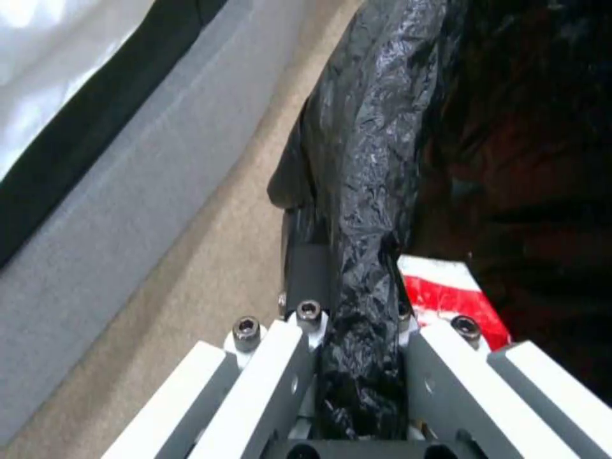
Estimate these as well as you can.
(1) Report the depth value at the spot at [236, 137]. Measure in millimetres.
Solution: 545
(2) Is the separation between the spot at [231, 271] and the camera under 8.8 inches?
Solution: no
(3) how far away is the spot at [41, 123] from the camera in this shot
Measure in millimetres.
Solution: 231
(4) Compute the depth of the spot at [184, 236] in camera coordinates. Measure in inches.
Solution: 20.4
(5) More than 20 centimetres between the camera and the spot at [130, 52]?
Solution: yes
